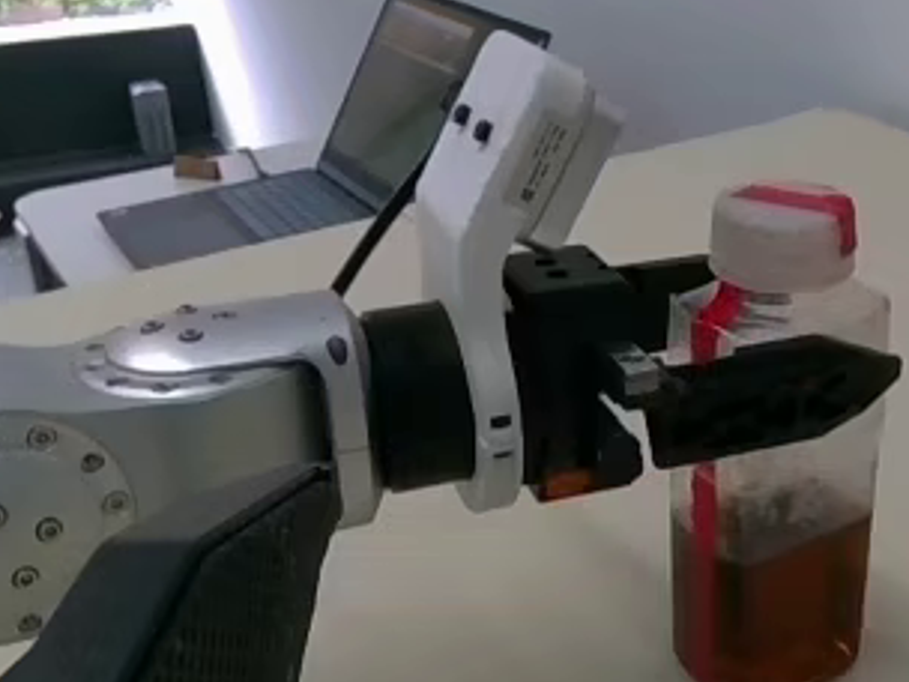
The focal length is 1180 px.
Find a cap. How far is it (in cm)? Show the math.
Pixel: (781, 237)
Edges: (713, 237), (856, 237)
Span in the image = 856 - 713 = 143 px
Real span ~ 3.7 cm
Distance = focal length * real span / span in the image = 1180 * 3.7 / 143 = 30.5 cm
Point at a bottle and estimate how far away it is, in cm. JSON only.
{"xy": [766, 524], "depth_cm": 32.6}
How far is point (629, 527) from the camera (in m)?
0.44
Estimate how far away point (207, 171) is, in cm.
106.6
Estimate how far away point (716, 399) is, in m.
0.28
